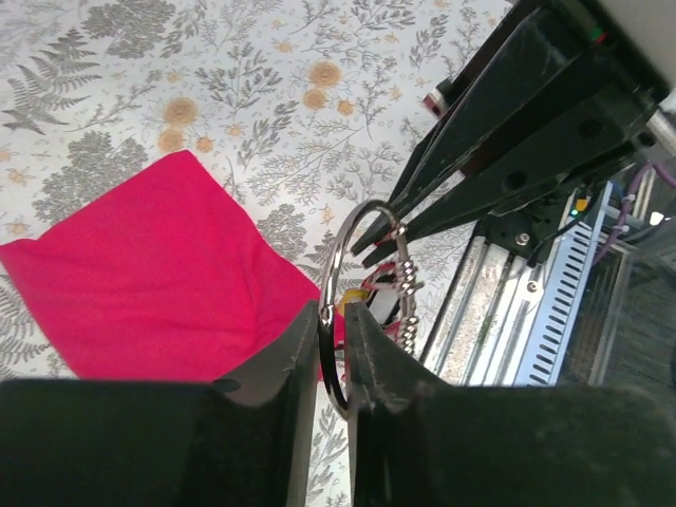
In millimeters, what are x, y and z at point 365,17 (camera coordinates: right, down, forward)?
(34, -325, 548)

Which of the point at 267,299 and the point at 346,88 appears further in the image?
the point at 346,88

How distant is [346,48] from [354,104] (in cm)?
8.8

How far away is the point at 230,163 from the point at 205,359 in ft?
0.721

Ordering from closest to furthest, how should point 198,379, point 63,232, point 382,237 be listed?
point 382,237, point 198,379, point 63,232

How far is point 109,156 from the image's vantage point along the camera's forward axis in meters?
0.458

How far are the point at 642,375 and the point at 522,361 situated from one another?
0.735 metres

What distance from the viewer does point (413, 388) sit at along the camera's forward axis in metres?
0.074

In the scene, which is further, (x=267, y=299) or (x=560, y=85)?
(x=267, y=299)

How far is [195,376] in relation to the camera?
1.219ft

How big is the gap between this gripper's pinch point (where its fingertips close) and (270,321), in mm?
255

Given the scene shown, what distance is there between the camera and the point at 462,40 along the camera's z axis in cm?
54.8

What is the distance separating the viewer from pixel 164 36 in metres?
0.515

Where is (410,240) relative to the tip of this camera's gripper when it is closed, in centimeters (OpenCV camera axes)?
(3.6, -2.7, 4.2)

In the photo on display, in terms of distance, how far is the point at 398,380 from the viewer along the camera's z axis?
0.255ft

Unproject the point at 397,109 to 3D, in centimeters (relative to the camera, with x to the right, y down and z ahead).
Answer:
(7.0, -18.4, 50.4)

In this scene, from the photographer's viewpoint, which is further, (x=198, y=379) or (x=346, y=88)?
(x=346, y=88)

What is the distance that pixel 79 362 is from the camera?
37.8 cm

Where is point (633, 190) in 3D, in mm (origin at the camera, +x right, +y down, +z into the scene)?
(344, -81, 478)

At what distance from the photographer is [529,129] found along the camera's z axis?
6.22 inches

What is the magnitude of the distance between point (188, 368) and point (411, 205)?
283 millimetres

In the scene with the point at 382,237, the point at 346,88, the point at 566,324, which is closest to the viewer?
the point at 382,237

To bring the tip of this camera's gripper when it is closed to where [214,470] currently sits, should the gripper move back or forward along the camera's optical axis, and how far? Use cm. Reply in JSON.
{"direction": "back", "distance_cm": 11.1}

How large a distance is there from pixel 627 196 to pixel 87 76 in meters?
0.658

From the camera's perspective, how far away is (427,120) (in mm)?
502

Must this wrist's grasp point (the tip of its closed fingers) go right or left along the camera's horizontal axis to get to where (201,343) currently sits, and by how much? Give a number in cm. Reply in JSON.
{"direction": "left", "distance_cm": 12.6}

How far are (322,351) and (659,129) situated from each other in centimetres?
14.2
